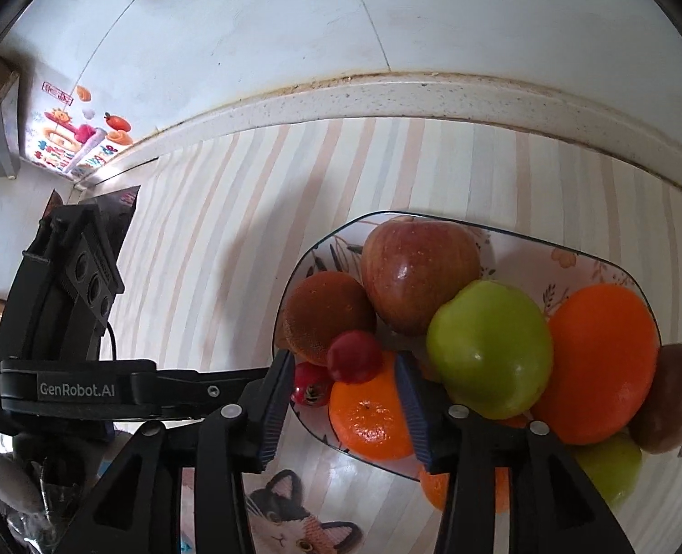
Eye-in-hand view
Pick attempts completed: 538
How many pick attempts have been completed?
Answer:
A total of 538 pick attempts have been completed.
Is the stone ledge at column 391, row 99 nearer the camera than the red apple at column 418, row 272 is?
Answer:
Nope.
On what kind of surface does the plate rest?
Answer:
A striped, light-coloured surface
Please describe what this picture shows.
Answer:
The picture shows a black gripper positioned over a patterned plate of assorted round fruit, with a small red fruit between its fingers.
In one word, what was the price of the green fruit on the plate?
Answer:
Unknown
